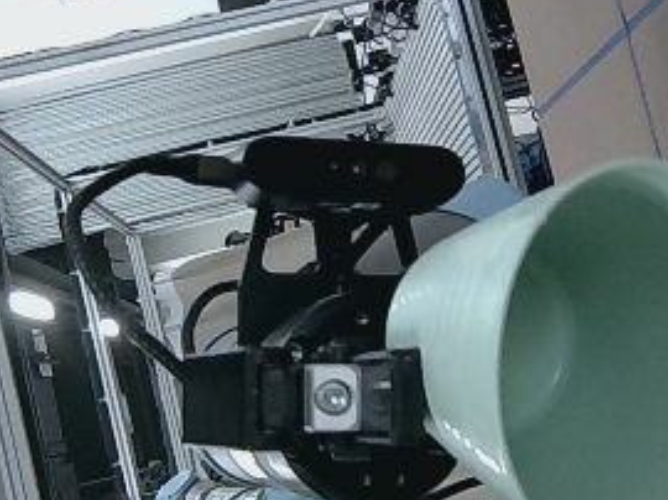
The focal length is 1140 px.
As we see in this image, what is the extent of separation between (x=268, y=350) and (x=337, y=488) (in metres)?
0.083

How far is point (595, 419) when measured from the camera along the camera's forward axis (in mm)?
317

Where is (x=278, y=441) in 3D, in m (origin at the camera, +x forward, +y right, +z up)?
(0.329, -0.016, -0.055)

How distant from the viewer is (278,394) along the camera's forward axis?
0.321m

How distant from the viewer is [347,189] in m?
0.429

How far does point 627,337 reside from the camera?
1.022 ft

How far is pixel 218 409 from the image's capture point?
0.348 meters

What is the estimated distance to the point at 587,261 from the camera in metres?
0.313

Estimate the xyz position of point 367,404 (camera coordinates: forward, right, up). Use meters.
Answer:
(0.306, 0.009, -0.041)

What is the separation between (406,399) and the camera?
30.2cm

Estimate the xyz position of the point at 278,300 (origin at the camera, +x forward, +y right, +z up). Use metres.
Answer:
(0.430, -0.021, -0.019)

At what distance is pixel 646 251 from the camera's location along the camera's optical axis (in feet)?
0.960

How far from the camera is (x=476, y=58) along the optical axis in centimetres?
210.6
